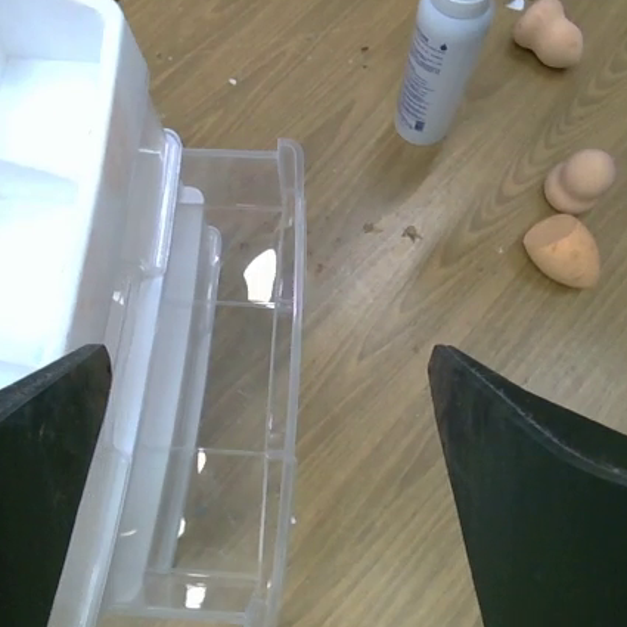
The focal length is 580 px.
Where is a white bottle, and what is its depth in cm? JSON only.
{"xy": [455, 12], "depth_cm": 31.3}
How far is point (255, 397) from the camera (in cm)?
39.0
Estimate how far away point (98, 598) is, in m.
0.234
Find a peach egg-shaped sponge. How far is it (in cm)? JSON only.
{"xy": [559, 242], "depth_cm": 37.4}
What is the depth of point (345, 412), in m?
0.385
